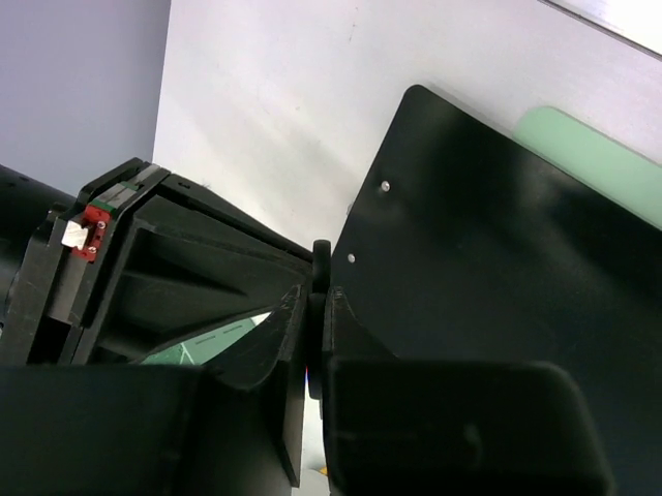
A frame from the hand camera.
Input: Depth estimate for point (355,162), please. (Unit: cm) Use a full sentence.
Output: The camera is separated from point (355,162) by 33.0 cm.
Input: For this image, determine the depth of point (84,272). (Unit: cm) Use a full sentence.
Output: The distance between the lens and point (84,272) is 13.7 cm.
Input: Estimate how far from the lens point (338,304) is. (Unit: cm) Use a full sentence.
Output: From the lens, point (338,304) is about 12.4 cm away.
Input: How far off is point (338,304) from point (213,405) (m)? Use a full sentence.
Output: The direct distance between point (213,405) and point (338,304) works out to 0.081 m.
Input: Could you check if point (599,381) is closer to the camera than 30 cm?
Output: yes
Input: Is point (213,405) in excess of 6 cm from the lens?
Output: no
